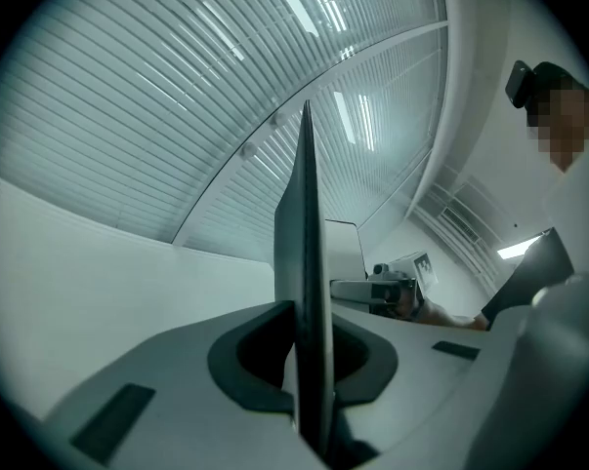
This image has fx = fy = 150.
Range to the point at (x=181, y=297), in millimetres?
Depth: 279 millimetres.
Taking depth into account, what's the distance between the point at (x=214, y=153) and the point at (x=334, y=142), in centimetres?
About 44.3 centimetres, straight-line.
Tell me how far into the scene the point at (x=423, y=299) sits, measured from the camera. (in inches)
Looks like 6.2 inches.
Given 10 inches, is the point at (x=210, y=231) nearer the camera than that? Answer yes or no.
No
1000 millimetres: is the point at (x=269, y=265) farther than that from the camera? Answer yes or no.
No
